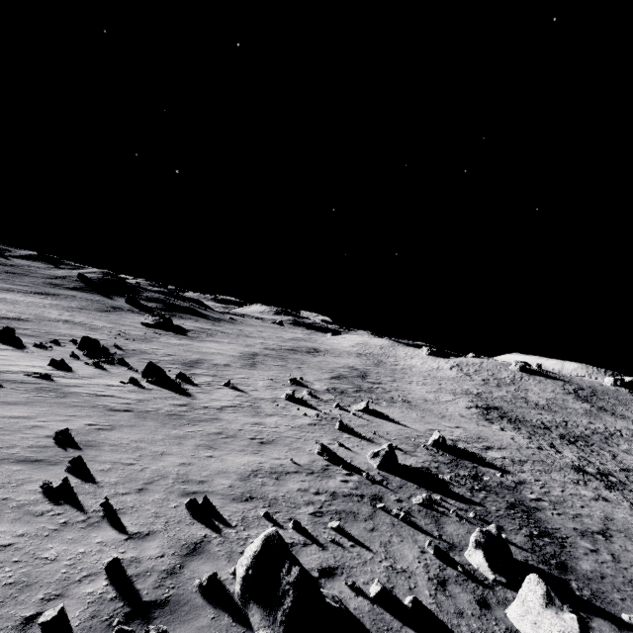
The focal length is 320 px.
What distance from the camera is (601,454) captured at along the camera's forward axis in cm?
3319

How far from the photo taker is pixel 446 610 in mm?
7180

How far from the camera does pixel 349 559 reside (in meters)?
8.00

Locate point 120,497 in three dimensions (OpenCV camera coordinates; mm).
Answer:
(-4812, 4424, 7758)

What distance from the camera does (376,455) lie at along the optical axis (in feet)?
53.3

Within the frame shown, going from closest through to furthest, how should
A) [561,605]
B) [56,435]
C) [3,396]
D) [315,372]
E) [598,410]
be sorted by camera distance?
[561,605]
[56,435]
[3,396]
[315,372]
[598,410]

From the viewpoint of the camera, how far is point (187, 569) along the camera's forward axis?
601 cm

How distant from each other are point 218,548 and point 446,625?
5129mm

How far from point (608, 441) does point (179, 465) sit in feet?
170

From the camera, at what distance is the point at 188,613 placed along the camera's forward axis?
5109mm

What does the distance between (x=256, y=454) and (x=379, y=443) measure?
31.0ft

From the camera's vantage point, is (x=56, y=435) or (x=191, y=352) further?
(x=191, y=352)

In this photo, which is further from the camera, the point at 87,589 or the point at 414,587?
the point at 414,587

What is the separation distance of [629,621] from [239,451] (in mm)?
12963

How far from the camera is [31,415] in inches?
447

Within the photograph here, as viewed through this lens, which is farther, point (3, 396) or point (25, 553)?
point (3, 396)

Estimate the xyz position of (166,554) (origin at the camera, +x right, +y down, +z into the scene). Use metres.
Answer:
(-2.96, 4.70, 6.25)

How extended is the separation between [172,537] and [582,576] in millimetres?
13120

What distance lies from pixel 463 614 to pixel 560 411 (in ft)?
186

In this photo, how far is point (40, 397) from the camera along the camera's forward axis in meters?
13.7

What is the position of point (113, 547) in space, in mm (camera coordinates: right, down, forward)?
(-3876, 4404, 6035)

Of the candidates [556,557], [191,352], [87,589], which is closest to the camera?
[87,589]

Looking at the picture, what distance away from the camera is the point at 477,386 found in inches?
2359
